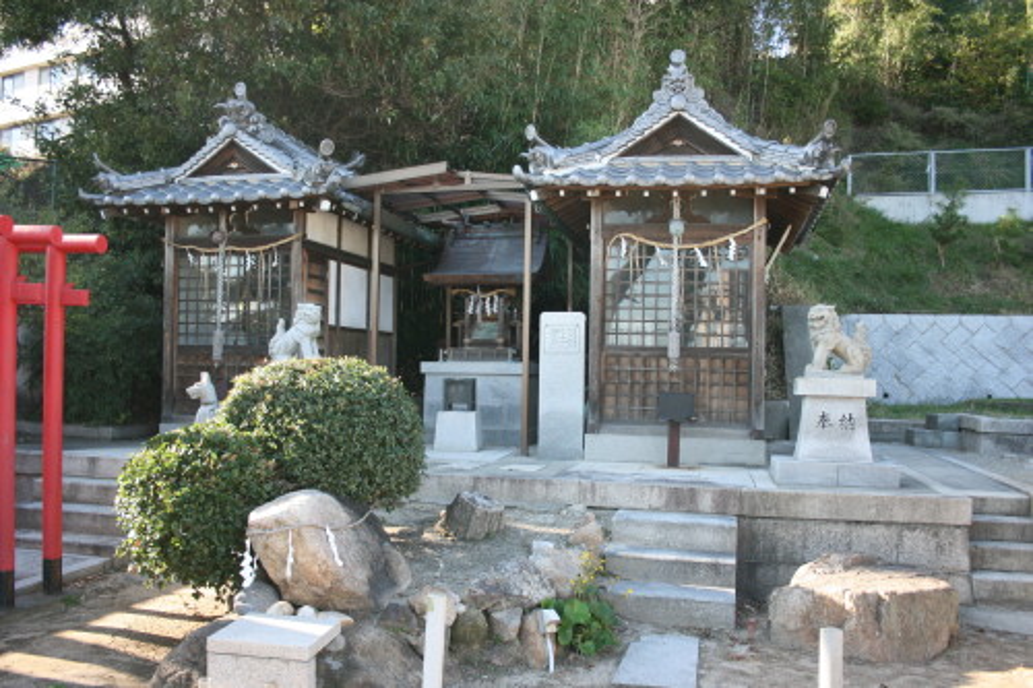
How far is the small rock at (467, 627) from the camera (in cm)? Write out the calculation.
Edges: (470, 607), (469, 647)
Real size ≈ 28.8 cm
Apparent size = sqrt((470 - 469)^2 + (647 - 607)^2) = 40 px
Focal length ≈ 790 px
Distance = focal length * real size / apparent size = 790 * 28.8 / 40 = 568.8 cm
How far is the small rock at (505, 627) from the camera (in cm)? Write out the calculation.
Edges: (505, 607), (505, 642)
Real size ≈ 25.9 cm
Apparent size = 642 - 607 = 35 px
Distance = focal length * real size / apparent size = 790 * 25.9 / 35 = 584.6 cm
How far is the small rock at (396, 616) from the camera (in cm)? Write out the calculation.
Edges: (378, 619), (420, 619)
Real size ≈ 29.6 cm
Apparent size = 420 - 378 = 42 px
Distance = focal length * real size / apparent size = 790 * 29.6 / 42 = 556.8 cm
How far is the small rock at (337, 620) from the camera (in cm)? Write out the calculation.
Edges: (318, 611), (349, 626)
Real size ≈ 22.5 cm
Apparent size = sqrt((349 - 318)^2 + (626 - 611)^2) = 34 px
Distance = focal length * real size / apparent size = 790 * 22.5 / 34 = 522.8 cm
